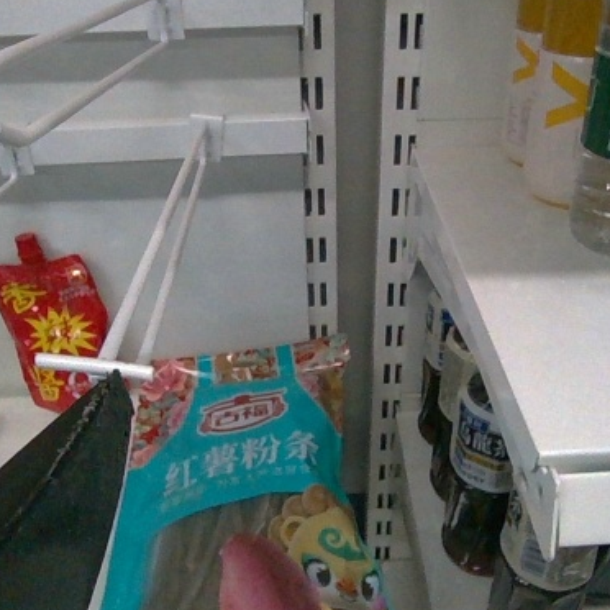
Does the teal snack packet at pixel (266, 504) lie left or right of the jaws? Left.
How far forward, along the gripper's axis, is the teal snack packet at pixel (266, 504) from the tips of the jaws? Approx. 241 mm.
